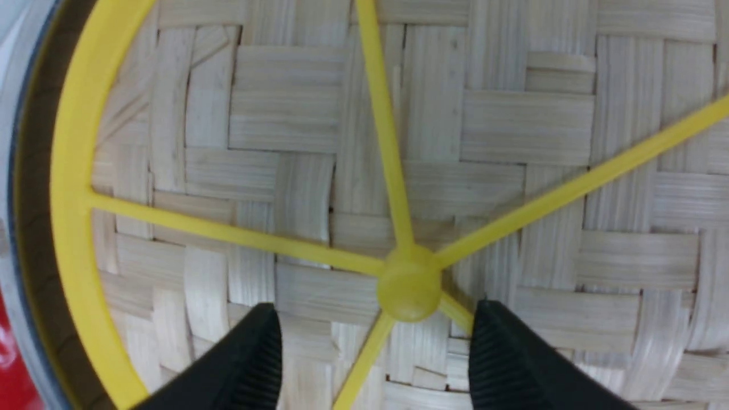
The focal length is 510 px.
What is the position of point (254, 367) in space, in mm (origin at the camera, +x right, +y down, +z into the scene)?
(-20, 28, 93)

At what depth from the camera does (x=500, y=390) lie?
9.8 cm

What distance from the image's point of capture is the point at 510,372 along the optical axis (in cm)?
9.3

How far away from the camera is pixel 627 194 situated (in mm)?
109

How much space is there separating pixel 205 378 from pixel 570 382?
5.8cm

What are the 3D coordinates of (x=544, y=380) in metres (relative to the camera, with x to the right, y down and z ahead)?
(0.028, 0.027, 0.082)

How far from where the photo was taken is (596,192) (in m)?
0.110

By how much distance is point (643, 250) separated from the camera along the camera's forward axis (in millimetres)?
108

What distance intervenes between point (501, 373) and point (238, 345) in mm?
49

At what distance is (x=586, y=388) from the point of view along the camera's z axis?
0.265 ft

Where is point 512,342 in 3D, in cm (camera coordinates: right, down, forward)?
(2.7, 2.4, 9.4)

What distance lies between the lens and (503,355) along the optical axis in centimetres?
9.6

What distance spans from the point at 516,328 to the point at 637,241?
33 mm

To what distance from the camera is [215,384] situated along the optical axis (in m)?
0.080

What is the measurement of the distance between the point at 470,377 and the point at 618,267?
0.040 m

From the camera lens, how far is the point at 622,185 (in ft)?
0.358
